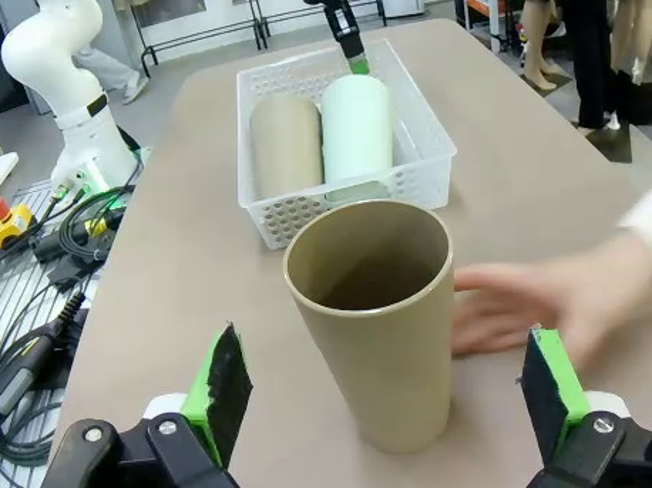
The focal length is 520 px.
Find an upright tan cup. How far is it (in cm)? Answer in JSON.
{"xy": [373, 320], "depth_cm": 22.5}
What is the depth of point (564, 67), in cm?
274.7
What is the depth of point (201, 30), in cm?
382.4
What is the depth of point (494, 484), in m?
0.286
